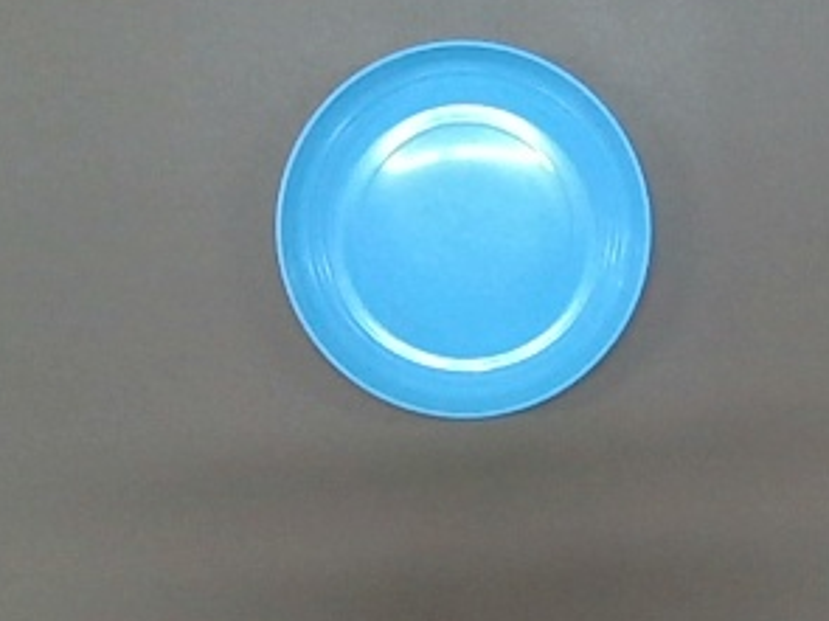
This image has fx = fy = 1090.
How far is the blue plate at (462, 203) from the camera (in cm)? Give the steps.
True size ≈ 19.8 cm
Edge pixels: (463, 43), (463, 417)
Size in pixels = 417 − 43 = 374 px
Depth = focal length × true size / size in pixels = 1090 × 19.8 / 374 = 57.7 cm
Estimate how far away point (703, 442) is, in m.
0.613
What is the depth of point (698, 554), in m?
0.623
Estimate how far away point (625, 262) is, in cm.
58.1
